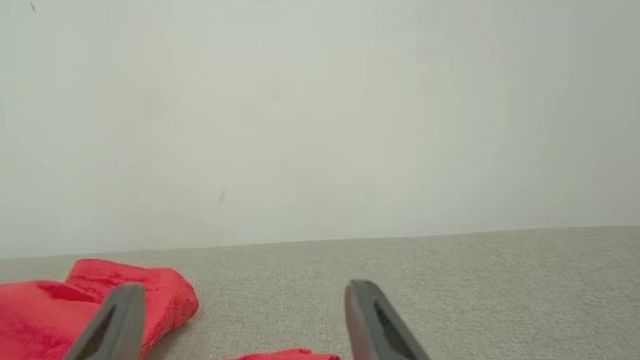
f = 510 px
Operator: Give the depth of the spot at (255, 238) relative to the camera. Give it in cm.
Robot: 63.2 cm from the camera.
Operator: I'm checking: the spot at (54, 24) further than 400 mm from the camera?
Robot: yep
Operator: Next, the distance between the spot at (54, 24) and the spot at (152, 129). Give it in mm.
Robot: About 158 mm, straight-line.
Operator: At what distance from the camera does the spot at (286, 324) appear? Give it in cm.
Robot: Approximately 32.6 cm.
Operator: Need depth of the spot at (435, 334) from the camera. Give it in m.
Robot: About 0.313 m.
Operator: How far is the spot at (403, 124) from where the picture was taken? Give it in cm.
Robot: It's roughly 59.2 cm from the lens.
